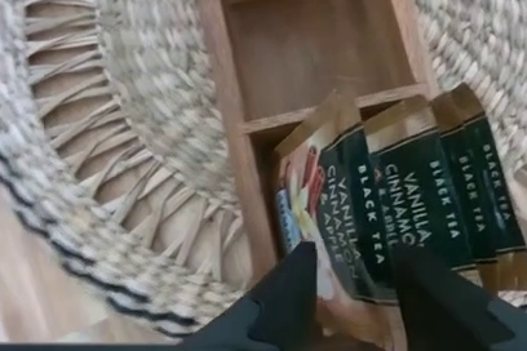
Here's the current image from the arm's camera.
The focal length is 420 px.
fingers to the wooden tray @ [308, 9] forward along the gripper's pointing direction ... 120 mm
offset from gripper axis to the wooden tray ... 13 mm to the left, 64 mm up
